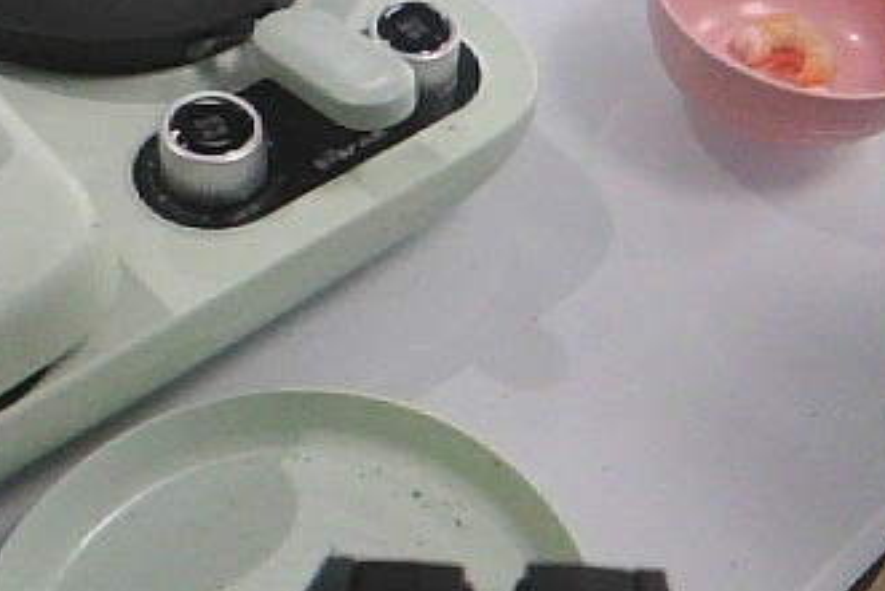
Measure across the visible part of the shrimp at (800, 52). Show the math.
Real size: about 4.3 cm
Endpoints: (742, 29), (834, 66)
Size in the image = sqrt((834 - 742)^2 + (66 - 29)^2) = 99 px
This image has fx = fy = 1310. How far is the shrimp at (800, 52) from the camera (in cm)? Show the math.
Distance from the camera = focal length * real size / size in the image = 1310 * 4.3 / 99 = 56.9 cm
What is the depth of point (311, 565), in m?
0.41
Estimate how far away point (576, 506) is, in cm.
44.5
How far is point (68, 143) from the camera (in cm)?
43.1
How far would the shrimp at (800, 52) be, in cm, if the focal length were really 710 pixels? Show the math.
Distance from the camera = focal length * real size / size in the image = 710 * 4.3 / 99 = 30.8 cm
